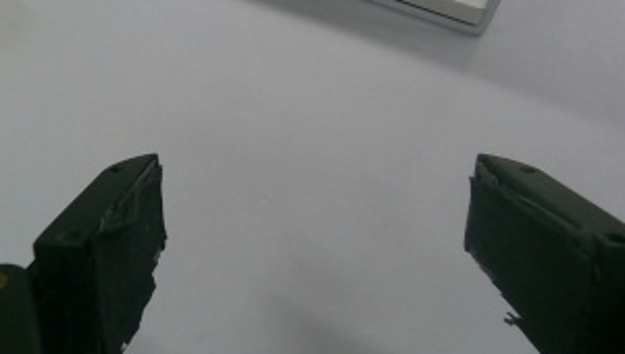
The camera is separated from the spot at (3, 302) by 2.3 inches.
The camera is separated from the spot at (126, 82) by 7.8 inches.
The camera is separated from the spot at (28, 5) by 8.8 inches.
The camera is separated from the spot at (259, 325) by 5.5 inches.
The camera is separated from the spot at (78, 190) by 6.3 inches.
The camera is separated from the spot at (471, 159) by 7.7 inches.
